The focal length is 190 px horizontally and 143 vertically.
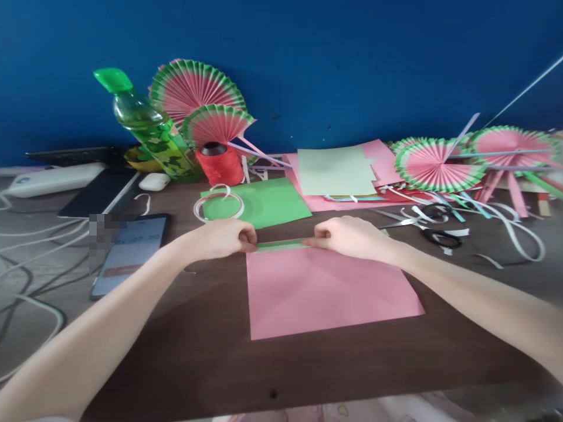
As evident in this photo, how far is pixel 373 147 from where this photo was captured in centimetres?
39.8

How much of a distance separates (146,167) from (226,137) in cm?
17.7

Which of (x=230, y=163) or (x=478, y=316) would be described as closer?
(x=478, y=316)

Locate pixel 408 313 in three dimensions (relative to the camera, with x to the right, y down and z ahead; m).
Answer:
(0.155, 0.165, 0.220)

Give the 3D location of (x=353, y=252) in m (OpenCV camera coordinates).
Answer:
(0.087, 0.067, 0.222)

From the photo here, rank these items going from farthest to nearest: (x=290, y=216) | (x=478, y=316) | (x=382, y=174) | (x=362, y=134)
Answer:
(x=362, y=134)
(x=382, y=174)
(x=290, y=216)
(x=478, y=316)

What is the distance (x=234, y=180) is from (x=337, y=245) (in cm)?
24.5

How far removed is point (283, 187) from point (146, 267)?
0.26 metres

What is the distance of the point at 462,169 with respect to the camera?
322mm

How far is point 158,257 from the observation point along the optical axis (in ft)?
0.61

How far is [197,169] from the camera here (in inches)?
14.55

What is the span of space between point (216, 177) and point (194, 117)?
12.8 cm

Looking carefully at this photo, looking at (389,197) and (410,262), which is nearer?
(410,262)

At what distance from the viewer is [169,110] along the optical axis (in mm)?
310

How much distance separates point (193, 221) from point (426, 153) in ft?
1.50

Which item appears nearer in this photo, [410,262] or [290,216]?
[410,262]

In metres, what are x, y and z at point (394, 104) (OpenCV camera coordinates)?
(0.243, -0.304, 0.398)

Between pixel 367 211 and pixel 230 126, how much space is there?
30.1 cm

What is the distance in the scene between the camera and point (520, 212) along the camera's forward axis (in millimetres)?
305

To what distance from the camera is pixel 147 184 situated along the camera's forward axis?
35.6 cm

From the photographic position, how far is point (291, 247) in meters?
0.28

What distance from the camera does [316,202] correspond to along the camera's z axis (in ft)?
1.09

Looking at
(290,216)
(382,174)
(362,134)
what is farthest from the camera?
(362,134)
